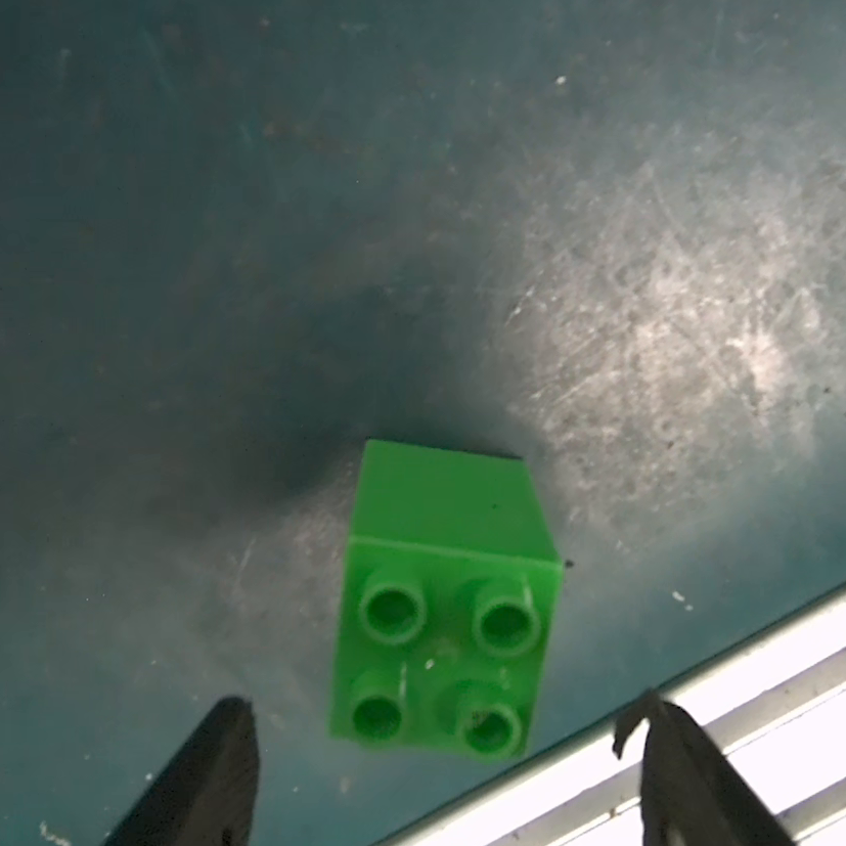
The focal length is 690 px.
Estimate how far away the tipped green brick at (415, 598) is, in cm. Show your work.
Actual size ≈ 2.9 cm
Edge pixels: (341, 588), (552, 618)
Size in the image = sqrt((552 - 341)^2 + (618 - 588)^2) = 213 px
Distance from the camera = focal length * actual size / size in the image = 690 * 2.9 / 213 = 9.4 cm
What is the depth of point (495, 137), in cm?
11.8
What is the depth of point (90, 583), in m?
0.134
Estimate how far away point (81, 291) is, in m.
0.122
